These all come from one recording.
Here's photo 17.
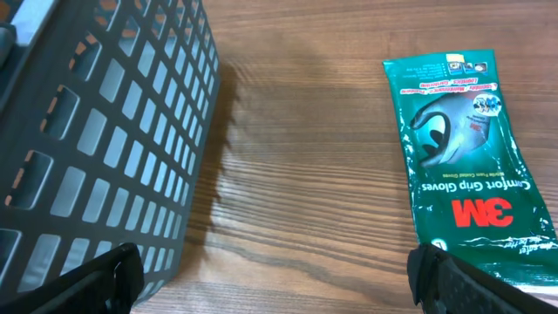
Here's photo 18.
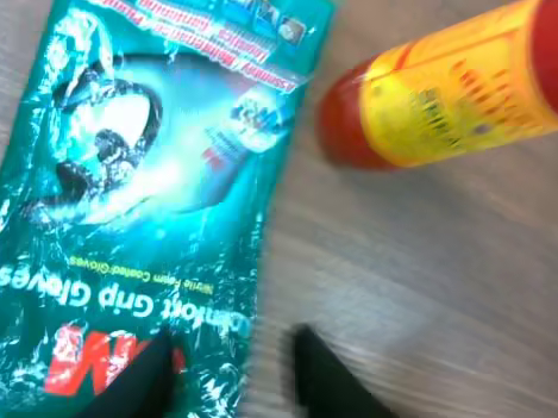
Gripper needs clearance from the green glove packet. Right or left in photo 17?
Left
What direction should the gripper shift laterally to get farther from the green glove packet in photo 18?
Right
